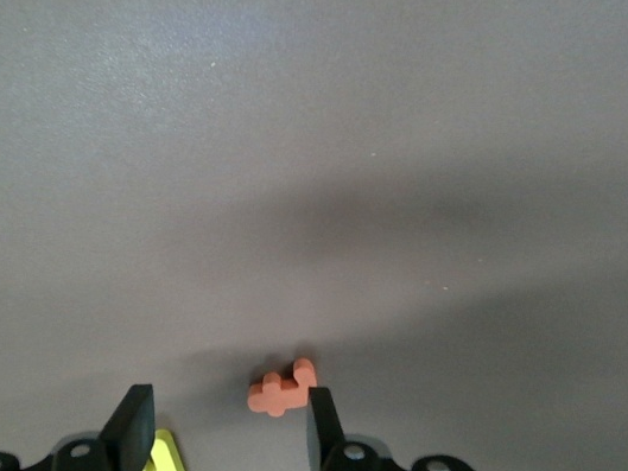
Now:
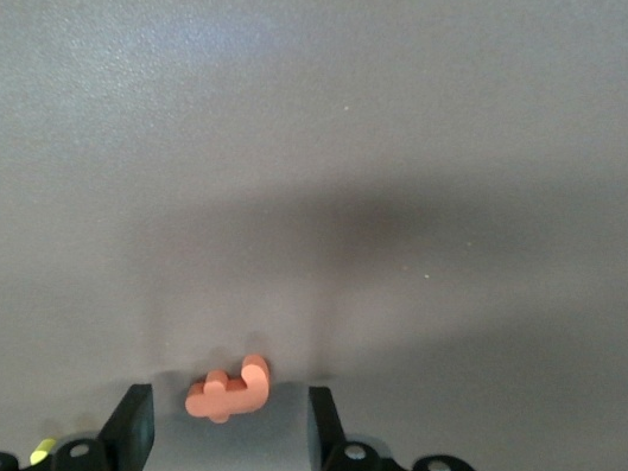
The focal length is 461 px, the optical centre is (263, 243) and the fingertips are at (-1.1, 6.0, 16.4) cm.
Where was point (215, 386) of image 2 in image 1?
[271, 385]
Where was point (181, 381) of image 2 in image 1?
[241, 381]
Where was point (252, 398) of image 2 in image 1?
[303, 394]
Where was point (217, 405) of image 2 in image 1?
[274, 401]
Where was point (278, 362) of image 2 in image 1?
[322, 362]
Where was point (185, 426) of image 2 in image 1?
[247, 420]
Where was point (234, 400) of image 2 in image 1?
[288, 397]
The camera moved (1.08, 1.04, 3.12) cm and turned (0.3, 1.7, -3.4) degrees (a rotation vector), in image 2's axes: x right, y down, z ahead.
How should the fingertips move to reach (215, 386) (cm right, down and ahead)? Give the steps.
Match in image 1: (271, 385)
Lens distortion: small
Corrected for the turn = (271, 385) rotated by (-0.3, -1.7, 3.4) degrees = (249, 387)
Parallax in x = 249 - 215 = 34 px
Pixels from centre = 249 - 263 = -14 px
Depth = (focal length × move right - pixels from centre × move ahead) / parallax = (461 × 1.08 - (-14) × 3.12) / 34 = (497.88 - (-43.68)) / 34 = 541.56 / 34 = 15.9 cm
Right of the camera = (x - centre x) × depth / focal length = (215 - 263) × 15.9 / 461 = -1.7 cm
Down from the camera = (y - centre y) × depth / focal length = (386 - 243) × 15.9 / 461 = 4.9 cm
From the fingertips = (right, down, depth) - fingertips = (-1.7, 4.9, 15.9) - (-1.1, 6.0, 16.4) = (-0.6, -1.1, -0.5) cm
Would closing now pinch that exact spot? maybe
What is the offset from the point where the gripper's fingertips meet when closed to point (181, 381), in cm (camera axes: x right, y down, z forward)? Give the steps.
Match in image 1: (241, 381)
Lens distortion: small
Corrected for the turn = (241, 381) rotated by (-0.3, -1.7, 3.4) degrees = (219, 382)
Parallax in x = 219 - 181 = 38 px
Pixels from centre = 219 - 263 = -44 px
Depth = (focal length × move right - pixels from centre × move ahead) / parallax = (461 × 1.08 - (-44) × 3.12) / 38 = (497.88 - (-137.28)) / 38 = 635.16 / 38 = 16.7 cm
Right of the camera = (x - centre x) × depth / focal length = (181 - 263) × 16.7 / 461 = -3.0 cm
Down from the camera = (y - centre y) × depth / focal length = (381 - 243) × 16.7 / 461 = 5.0 cm
From the fingertips = (right, down, depth) - fingertips = (-3.0, 5.0, 16.7) - (-1.1, 6.0, 16.4) = (-1.9, -1.0, 0.3) cm
Would closing now pinch that exact spot? yes
